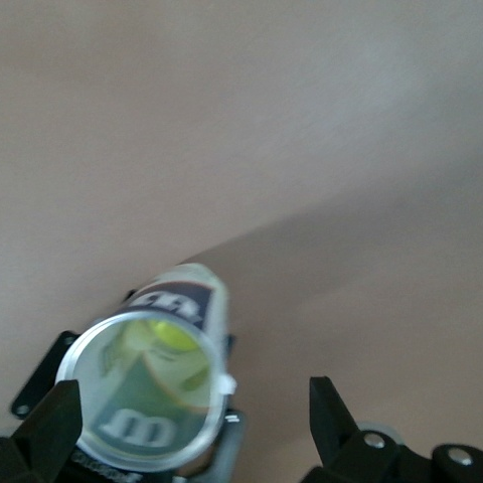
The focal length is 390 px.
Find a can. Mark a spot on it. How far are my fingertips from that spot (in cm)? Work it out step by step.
Where the fingertips would meet: pixel (196, 384), depth ~ 16.4 cm
Can: pixel (149, 366), depth ~ 25.7 cm
Forward = object depth - fingertip depth = 25.7 - 16.4 = 9.3 cm
Right of the fingertips ~ -3.7 cm
Down from the fingertips ~ 2.2 cm
Straight-line distance = sqrt(forward**2 + right**2 + down**2) = sqrt(9.3**2 + (-3.7)**2 + 2.2**2) = 10.2 cm
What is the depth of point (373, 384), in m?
0.39
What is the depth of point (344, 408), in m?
0.12
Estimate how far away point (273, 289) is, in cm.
38.3
